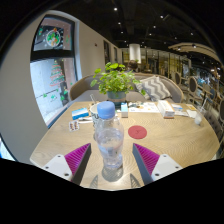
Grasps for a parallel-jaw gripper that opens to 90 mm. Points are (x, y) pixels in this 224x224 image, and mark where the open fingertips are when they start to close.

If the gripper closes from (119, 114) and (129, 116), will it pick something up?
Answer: Yes

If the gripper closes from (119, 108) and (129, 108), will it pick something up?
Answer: No

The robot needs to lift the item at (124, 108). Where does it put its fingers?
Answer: [[119, 112], [129, 111]]

